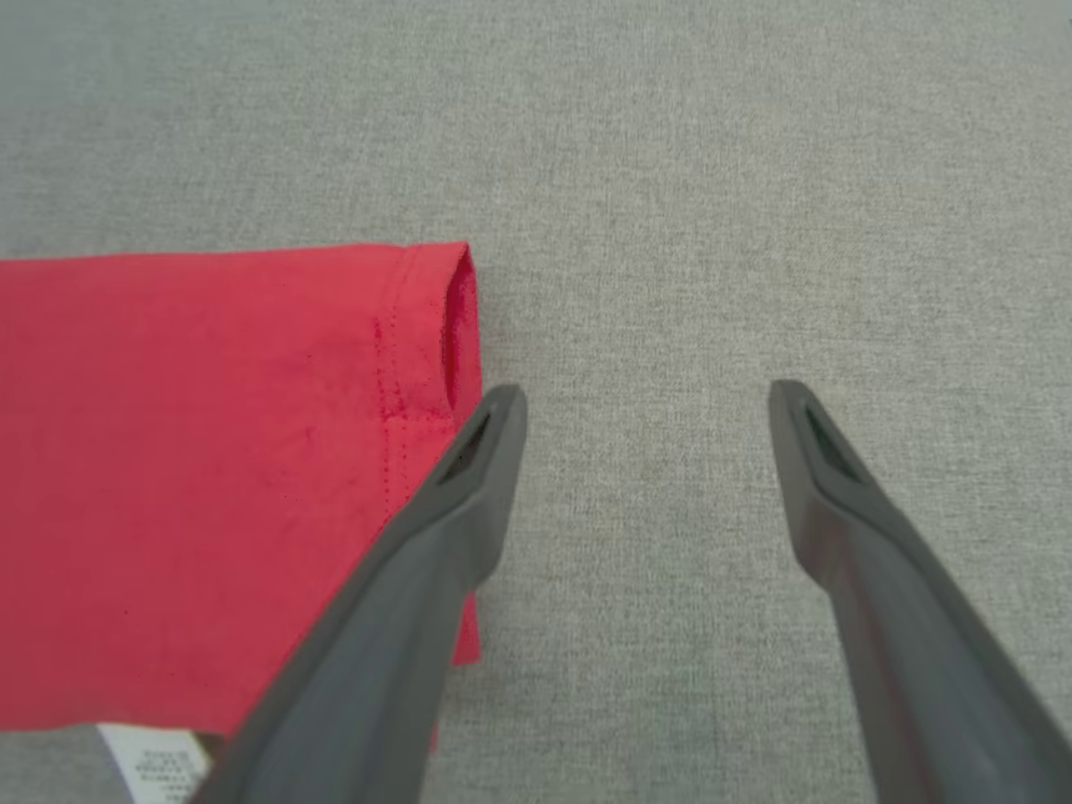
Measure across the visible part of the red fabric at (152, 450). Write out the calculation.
Physical size ~ 11.7 cm
Opposite edges: (152, 256), (152, 724)
Size in the image = 724 - 256 = 468 px
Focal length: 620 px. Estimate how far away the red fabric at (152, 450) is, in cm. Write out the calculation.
Distance = focal length * physical size / size in the image = 620 * 11.7 / 468 = 15.5 cm
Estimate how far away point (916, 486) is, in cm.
17.5
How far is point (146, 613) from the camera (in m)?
0.139
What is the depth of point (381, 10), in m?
0.243
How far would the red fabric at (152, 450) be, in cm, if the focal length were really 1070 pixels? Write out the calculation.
Distance = focal length * physical size / size in the image = 1070 * 11.7 / 468 = 26.8 cm
